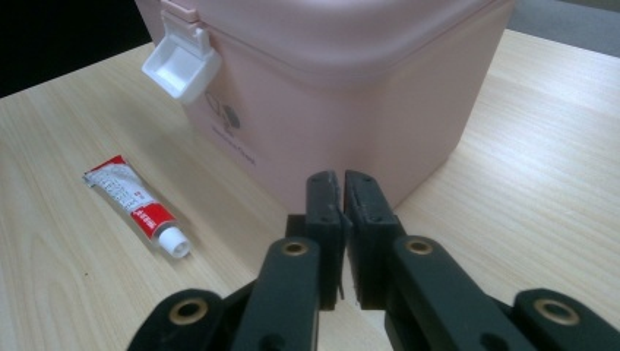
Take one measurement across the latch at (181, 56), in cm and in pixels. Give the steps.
True span ≈ 3.6 cm
Endpoints: (167, 91), (196, 25)
Span in pixels = sqrt((196 - 167)^2 + (91 - 25)^2) = 72 px
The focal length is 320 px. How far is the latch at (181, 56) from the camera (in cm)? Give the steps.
Depth = focal length * true span / span in pixels = 320 * 3.6 / 72 = 16.0 cm
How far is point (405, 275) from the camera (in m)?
0.059
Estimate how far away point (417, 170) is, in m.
0.210
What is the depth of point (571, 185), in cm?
22.9
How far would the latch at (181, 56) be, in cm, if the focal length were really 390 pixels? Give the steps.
Depth = focal length * true span / span in pixels = 390 * 3.6 / 72 = 19.5 cm
